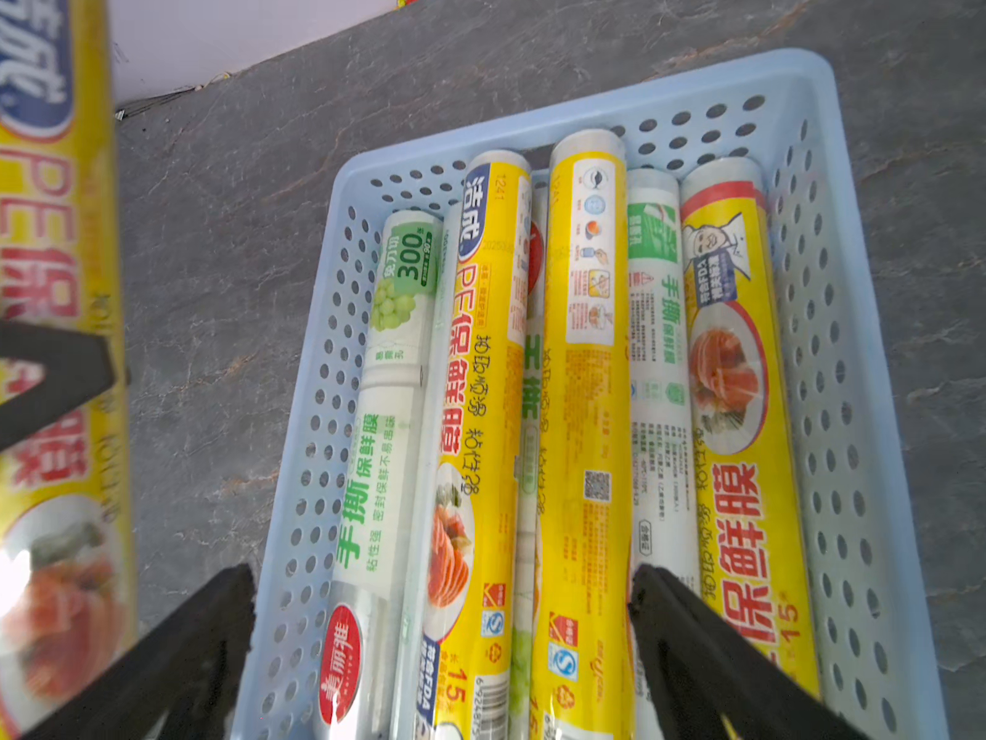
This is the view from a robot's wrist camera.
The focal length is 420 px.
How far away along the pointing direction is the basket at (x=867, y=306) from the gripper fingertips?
7.9 centimetres
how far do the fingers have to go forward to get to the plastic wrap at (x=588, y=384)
9.3 centimetres
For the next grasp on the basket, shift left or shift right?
Right
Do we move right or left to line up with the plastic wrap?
Right
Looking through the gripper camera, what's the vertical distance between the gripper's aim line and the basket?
3.8 centimetres up
